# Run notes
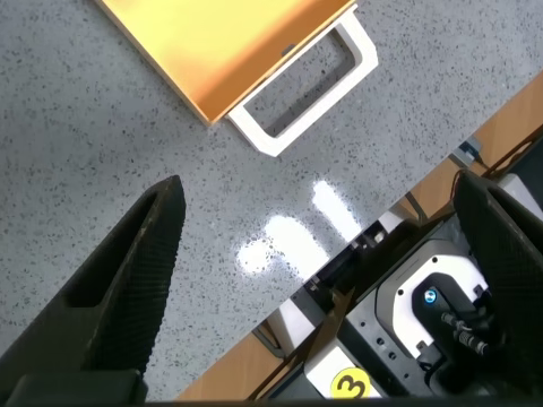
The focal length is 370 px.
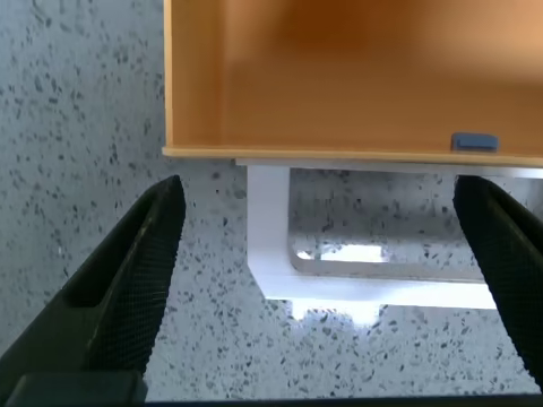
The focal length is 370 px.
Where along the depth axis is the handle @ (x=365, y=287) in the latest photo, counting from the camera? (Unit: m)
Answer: Depth: 0.143 metres.
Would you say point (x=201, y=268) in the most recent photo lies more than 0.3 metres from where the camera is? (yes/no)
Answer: no
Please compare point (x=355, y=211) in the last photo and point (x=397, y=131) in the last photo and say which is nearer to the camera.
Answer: It looks like point (x=397, y=131) in the last photo is nearer.
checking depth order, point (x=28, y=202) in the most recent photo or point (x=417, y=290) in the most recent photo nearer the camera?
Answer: Point (x=417, y=290) in the most recent photo is closest.
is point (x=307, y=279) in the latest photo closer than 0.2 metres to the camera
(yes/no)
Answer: yes
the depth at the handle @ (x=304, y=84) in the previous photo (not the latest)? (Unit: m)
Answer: The depth is 0.357 metres.
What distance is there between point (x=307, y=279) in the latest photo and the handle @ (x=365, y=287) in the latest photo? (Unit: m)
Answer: About 0.023 metres, straight-line.
